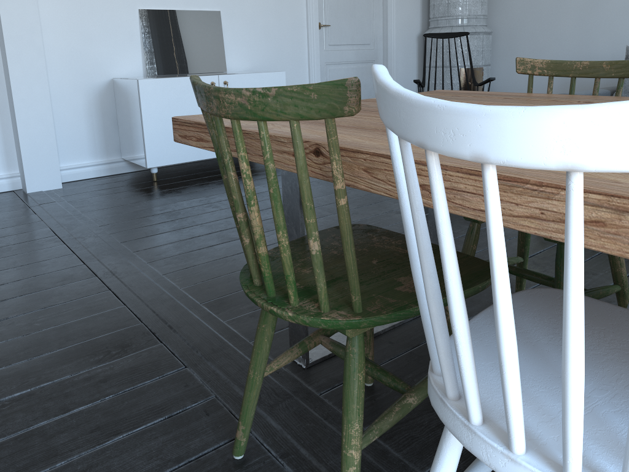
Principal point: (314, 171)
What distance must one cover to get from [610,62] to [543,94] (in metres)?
0.19

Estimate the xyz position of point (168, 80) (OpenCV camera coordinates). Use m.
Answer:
(-1.02, -0.63, 3.78)

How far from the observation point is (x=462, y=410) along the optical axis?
0.64m

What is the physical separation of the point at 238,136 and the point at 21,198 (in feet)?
10.6

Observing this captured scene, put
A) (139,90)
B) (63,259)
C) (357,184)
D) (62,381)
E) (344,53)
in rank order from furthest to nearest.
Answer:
(344,53) > (139,90) > (63,259) > (62,381) > (357,184)

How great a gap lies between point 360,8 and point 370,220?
3325mm

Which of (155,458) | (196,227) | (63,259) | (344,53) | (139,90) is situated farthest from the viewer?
(344,53)

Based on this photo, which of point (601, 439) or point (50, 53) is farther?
point (50, 53)

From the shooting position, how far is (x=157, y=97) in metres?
3.75

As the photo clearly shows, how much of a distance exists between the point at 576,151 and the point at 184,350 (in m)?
1.47

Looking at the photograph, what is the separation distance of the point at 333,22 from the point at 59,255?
368cm

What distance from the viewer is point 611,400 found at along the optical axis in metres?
0.65

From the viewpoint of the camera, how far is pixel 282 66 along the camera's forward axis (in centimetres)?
500

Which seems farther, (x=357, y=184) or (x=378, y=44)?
(x=378, y=44)

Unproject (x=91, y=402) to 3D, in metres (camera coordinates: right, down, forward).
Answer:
(-0.58, 0.59, 1.39)

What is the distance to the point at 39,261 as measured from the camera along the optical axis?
241 centimetres

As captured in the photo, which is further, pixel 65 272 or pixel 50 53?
pixel 50 53

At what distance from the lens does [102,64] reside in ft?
13.2

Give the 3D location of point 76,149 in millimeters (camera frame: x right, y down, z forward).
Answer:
(-1763, -162, 4005)

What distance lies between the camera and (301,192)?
31.8 inches

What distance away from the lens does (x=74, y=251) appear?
2516 millimetres

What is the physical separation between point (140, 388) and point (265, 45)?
12.5 ft

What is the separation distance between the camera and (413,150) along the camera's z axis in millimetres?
774
